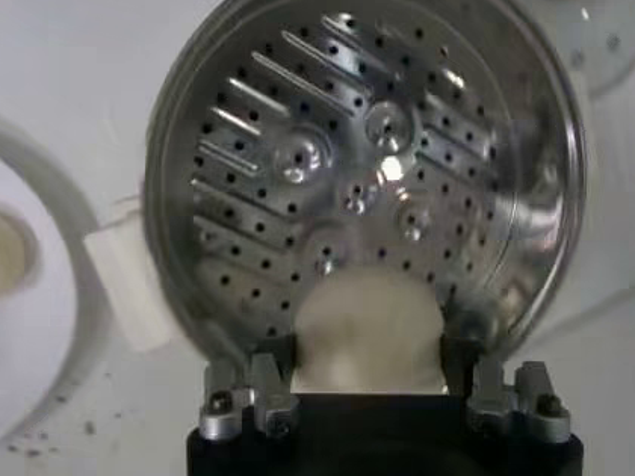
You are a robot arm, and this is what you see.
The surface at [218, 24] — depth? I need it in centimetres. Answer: 27.7 cm
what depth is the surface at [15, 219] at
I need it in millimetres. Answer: 434 mm
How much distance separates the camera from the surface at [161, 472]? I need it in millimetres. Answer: 537 mm
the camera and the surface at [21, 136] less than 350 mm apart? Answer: no
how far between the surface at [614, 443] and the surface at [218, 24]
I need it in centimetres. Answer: 51.2 cm
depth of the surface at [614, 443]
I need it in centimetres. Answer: 47.2 cm
